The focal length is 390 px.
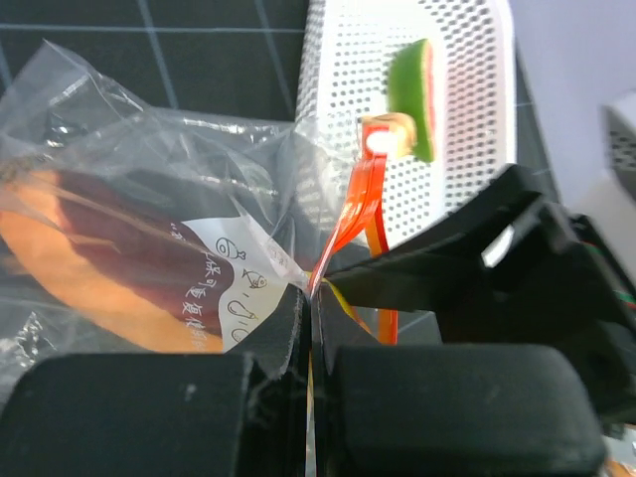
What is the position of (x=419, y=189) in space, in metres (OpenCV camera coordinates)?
(0.115, -0.059, 0.446)

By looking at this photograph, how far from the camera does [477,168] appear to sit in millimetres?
432

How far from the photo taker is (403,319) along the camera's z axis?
41.6 cm

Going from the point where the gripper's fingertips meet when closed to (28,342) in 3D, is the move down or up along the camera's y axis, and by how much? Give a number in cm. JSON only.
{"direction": "down", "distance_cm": 4.5}

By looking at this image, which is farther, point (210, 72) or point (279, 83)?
point (279, 83)

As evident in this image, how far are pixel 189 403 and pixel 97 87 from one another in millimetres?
320

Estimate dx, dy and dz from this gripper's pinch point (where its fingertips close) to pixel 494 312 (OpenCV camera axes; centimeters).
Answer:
(8.6, 1.6, 3.4)

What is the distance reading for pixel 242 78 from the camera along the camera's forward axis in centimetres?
35.0

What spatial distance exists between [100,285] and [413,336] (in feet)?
1.003

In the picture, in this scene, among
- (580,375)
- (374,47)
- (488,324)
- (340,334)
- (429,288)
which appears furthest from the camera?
(374,47)

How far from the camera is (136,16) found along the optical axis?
307 mm

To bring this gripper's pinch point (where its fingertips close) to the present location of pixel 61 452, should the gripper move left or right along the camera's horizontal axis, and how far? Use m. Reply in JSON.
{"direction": "left", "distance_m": 0.016}

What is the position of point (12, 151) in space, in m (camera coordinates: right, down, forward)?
(-0.199, -0.058, 0.250)

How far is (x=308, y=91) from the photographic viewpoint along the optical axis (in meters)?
0.331

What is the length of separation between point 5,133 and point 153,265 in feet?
0.421

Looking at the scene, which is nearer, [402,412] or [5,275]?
[402,412]

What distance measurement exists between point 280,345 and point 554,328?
12.0cm

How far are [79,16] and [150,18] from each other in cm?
5.1

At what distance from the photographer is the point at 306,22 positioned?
39.4 cm

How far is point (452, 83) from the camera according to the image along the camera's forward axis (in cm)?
48.1

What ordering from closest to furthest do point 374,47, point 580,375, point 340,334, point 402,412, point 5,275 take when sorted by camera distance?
point 402,412
point 340,334
point 580,375
point 5,275
point 374,47

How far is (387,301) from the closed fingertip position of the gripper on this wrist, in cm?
7.5

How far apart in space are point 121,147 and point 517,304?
272 millimetres

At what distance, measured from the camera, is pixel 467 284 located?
0.675ft

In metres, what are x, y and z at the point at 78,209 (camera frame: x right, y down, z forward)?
(-0.159, -0.021, 0.255)

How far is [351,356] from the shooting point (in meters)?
0.036
